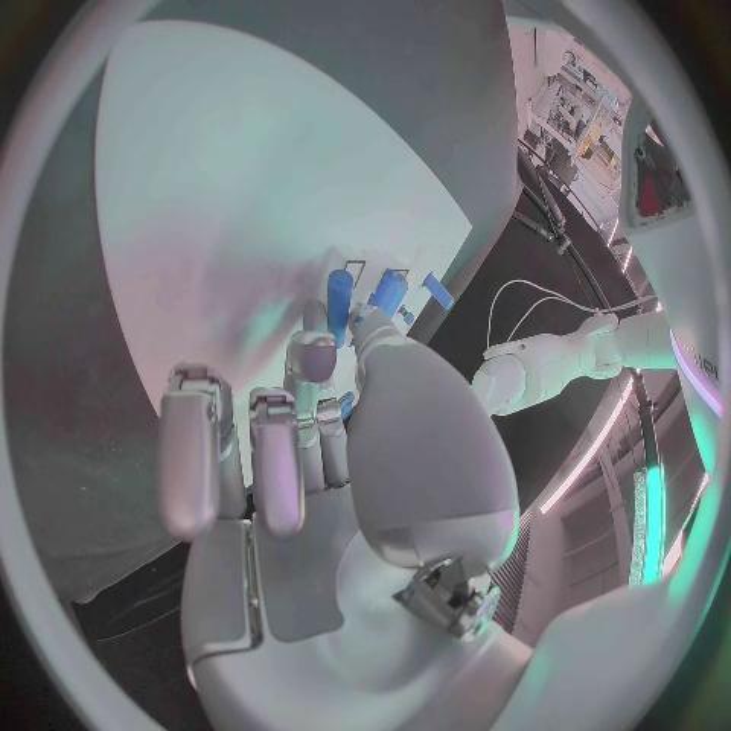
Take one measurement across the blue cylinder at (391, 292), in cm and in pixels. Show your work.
True span ≈ 2.1 cm
Edge pixels: (378, 285), (402, 299)
Apparent span = √((402 - 378)² + (299 - 285)²) = 28 px
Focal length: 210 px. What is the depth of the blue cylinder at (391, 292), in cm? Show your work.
Distance from the camera = focal length · true span / apparent span = 210 · 2.1 / 28 = 15.8 cm
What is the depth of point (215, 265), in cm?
6.9
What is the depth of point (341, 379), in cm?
28.2
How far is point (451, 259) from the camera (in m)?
0.287
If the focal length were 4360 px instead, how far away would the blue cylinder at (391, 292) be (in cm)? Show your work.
Distance from the camera = focal length · true span / apparent span = 4360 · 2.1 / 28 = 327.0 cm
